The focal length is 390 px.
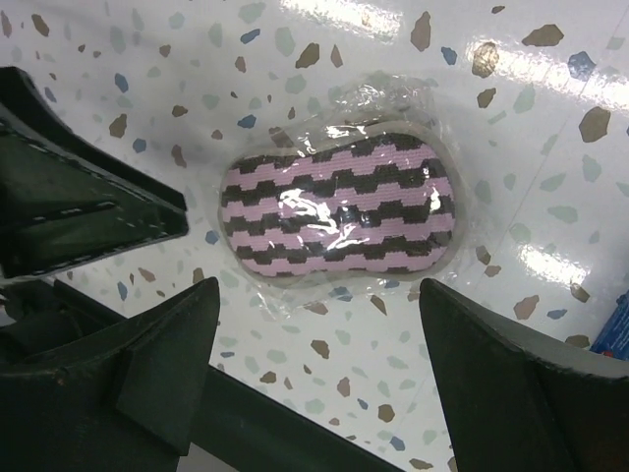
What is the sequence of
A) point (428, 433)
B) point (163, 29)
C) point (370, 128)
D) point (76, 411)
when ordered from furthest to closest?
1. point (428, 433)
2. point (163, 29)
3. point (370, 128)
4. point (76, 411)

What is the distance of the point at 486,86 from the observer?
22.7cm

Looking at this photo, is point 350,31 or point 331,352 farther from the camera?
point 331,352

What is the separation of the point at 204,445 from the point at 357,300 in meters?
0.261

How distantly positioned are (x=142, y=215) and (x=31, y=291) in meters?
0.358

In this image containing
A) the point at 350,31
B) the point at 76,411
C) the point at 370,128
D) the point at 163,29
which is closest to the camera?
the point at 76,411

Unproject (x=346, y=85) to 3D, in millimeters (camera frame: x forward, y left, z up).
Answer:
(254, -16, 103)

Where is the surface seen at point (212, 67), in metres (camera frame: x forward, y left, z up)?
(0.283, 0.081, 0.129)

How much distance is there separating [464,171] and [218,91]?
186 millimetres

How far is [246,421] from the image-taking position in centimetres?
38.4

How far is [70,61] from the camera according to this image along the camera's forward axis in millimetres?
327

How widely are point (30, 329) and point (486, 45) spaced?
46.0 centimetres

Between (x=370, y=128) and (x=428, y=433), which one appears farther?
(x=428, y=433)

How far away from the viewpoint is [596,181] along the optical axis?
0.731ft

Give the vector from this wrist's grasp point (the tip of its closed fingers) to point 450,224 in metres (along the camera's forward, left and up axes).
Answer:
(0.055, -0.069, 0.027)

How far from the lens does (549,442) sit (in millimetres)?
65

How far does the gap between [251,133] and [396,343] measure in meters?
0.196

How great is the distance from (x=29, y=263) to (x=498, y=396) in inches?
7.40

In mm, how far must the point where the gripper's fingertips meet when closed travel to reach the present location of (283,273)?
100

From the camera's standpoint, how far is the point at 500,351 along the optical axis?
0.267 feet

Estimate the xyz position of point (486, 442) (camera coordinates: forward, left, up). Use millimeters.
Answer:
(89, -38, -46)

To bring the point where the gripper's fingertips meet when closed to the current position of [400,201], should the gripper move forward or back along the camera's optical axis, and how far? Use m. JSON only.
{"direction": "forward", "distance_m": 0.057}

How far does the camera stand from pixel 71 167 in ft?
0.555

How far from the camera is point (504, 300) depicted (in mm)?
263

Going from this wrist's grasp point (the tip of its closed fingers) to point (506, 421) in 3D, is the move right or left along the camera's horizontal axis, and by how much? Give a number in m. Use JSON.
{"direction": "right", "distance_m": 0.040}

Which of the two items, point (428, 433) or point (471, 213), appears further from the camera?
point (428, 433)

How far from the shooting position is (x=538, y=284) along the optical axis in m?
0.252
